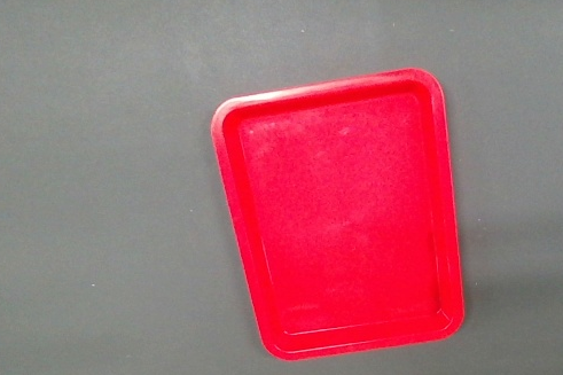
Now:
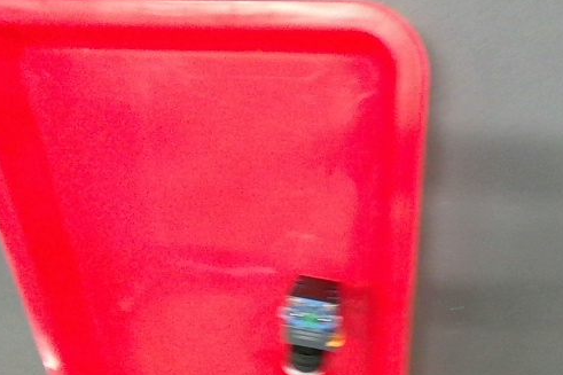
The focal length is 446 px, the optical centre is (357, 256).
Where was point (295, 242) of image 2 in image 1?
[383, 197]
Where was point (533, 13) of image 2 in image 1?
[482, 60]
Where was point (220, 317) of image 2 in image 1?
[344, 253]
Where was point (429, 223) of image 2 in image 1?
[453, 172]
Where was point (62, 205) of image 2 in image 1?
[253, 201]
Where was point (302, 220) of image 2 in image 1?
[386, 184]
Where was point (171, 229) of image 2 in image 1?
[314, 203]
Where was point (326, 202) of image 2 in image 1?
[398, 171]
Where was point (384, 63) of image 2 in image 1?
[419, 94]
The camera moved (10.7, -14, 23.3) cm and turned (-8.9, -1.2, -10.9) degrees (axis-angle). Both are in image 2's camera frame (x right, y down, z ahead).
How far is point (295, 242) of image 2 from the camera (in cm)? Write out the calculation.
Match in image 1: (383, 197)
Lens distortion: small
Without the rotation = (383, 197) rotated by (8.9, 1.2, 10.9) degrees = (411, 132)
Shift in x = 411 - 295 = 116 px
Pixels from centre = 411 - 357 = 54 px
Depth = (focal length * move right - pixels from centre * move ahead) / shift = (446 * 10.7 - 54 * 23.3) / 116 = (4772.2 - 1258.2) / 116 = 3514 / 116 = 30.3 cm
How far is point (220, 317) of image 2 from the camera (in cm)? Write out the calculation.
Match in image 1: (344, 253)
Lens distortion: small
Without the rotation = (344, 253) rotated by (8.9, 1.2, 10.9) degrees = (361, 182)
Shift in x = 361 - 220 = 141 px
Pixels from centre = 361 - 357 = 4 px
Depth = (focal length * move right - pixels from centre * move ahead) / shift = (446 * 10.7 - 4 * 23.3) / 141 = (4772.2 - 93.2) / 141 = 4679 / 141 = 33.2 cm
